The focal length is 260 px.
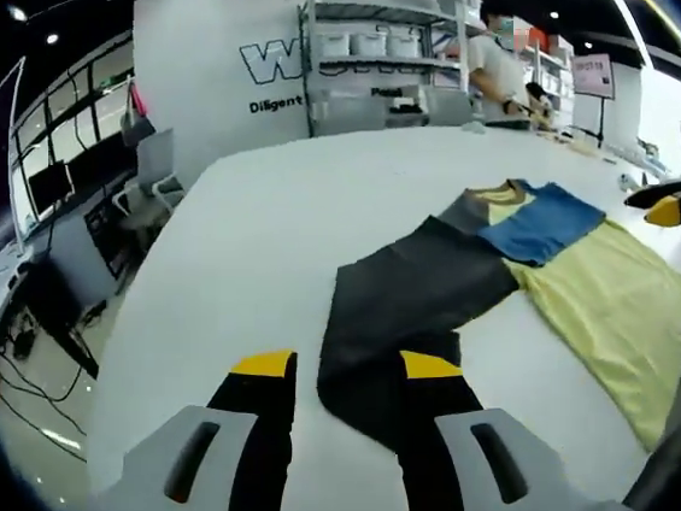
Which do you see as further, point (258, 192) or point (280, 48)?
point (280, 48)

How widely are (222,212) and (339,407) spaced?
1.290ft

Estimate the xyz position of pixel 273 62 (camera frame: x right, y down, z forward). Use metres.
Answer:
(-0.678, -1.892, 1.929)

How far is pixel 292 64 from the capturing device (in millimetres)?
2001

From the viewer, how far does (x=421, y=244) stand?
0.913 ft

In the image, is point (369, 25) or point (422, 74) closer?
point (369, 25)

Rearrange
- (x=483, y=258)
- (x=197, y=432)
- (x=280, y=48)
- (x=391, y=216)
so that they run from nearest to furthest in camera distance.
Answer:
1. (x=197, y=432)
2. (x=483, y=258)
3. (x=391, y=216)
4. (x=280, y=48)

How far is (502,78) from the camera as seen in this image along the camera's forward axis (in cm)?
101.0

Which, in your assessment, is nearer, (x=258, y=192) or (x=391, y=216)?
(x=391, y=216)

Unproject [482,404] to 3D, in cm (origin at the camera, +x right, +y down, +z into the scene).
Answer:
(9.4, 10.1, 13.0)

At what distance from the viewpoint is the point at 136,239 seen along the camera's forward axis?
1.549 m

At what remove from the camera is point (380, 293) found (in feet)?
0.734

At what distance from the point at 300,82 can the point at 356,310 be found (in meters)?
2.653

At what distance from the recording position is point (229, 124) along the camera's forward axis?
2.119 m

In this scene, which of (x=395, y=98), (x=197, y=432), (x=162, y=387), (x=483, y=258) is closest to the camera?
(x=197, y=432)

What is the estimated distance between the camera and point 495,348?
0.162 m

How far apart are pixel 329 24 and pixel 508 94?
6.407 ft

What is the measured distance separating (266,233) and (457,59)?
2968 mm

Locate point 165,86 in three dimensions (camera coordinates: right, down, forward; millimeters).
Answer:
(-1675, -1569, 1593)

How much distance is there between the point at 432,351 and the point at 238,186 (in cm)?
53.3

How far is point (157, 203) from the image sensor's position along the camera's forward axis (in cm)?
151.1

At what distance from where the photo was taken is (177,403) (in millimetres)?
148

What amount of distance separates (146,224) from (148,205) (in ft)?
1.091
